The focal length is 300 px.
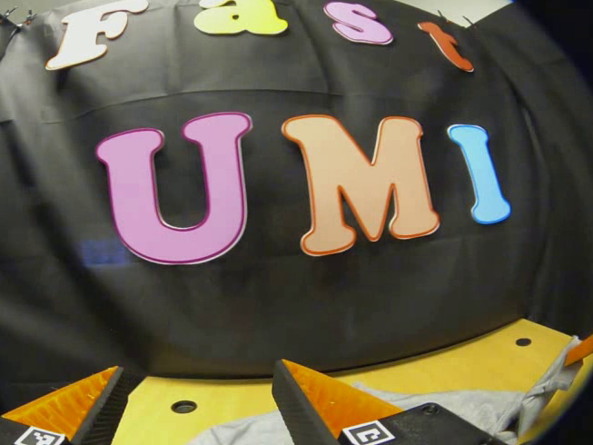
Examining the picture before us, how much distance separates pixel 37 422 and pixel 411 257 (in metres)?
0.641

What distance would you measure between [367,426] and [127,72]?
30.30 inches

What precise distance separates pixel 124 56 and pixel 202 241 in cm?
56.1

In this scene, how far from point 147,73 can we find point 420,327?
0.897m

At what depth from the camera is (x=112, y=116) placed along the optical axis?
504 millimetres

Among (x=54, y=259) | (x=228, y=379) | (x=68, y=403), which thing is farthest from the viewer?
(x=228, y=379)

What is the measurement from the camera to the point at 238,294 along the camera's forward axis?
1.806 feet

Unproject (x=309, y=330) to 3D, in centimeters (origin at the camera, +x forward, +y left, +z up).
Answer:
(57.8, -3.9, -25.2)

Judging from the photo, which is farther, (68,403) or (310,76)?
(310,76)

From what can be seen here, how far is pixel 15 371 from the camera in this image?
34.1 cm

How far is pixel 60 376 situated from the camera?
1.350 ft

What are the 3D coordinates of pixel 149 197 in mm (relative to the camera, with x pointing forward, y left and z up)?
(515, 285, 60)

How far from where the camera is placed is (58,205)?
18.12 inches

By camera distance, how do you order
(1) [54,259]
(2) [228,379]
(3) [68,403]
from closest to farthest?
(3) [68,403]
(1) [54,259]
(2) [228,379]

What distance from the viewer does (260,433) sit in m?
0.370

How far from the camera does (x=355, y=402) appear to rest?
0.098 m

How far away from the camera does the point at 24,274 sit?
0.408 metres

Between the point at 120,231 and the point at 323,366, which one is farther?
the point at 323,366

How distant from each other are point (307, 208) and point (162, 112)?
1.245 ft

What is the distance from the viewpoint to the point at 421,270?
0.586m

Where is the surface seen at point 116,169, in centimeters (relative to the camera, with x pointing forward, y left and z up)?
(50.1, 35.7, 13.2)

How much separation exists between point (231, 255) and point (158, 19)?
2.434 feet
